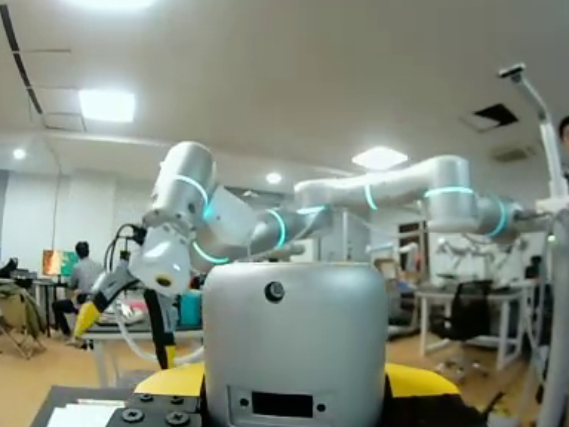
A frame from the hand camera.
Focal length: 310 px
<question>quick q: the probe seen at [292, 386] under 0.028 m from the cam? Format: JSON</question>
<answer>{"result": false}</answer>
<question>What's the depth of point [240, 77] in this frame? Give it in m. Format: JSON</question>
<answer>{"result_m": 2.54}</answer>
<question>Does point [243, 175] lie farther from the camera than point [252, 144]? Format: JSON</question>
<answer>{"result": true}</answer>
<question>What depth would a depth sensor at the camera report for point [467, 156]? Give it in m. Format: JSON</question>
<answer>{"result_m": 3.89}</answer>
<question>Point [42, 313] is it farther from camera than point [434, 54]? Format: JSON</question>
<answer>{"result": true}</answer>
